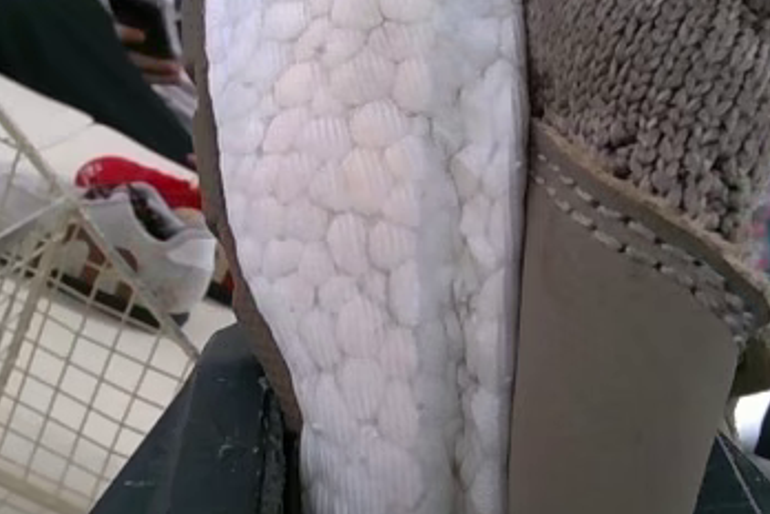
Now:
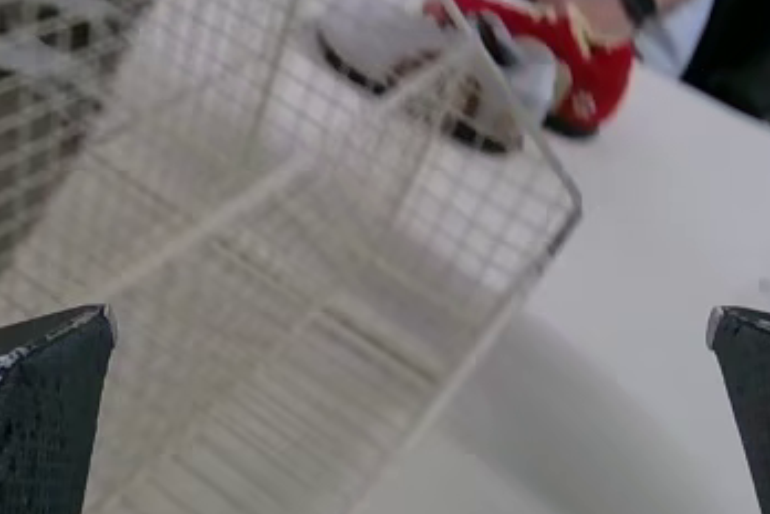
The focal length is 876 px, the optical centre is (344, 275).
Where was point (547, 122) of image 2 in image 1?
[209, 294]
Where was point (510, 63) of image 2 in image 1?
[169, 235]
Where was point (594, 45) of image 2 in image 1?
hidden
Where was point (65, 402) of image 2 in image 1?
on the gripper
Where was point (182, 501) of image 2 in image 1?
out of view
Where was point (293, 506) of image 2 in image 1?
out of view
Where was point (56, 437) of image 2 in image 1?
on the gripper
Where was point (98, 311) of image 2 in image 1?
on the gripper
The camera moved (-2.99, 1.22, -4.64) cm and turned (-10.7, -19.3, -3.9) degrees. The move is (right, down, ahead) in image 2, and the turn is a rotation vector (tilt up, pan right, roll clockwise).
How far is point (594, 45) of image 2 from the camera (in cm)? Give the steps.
In image 1: hidden, so can't triangulate
Depth by eye ≈ 59.5 cm
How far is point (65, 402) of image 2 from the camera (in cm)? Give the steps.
In image 1: it moves with the camera, so can't triangulate
Depth by eye ≈ 8.5 cm
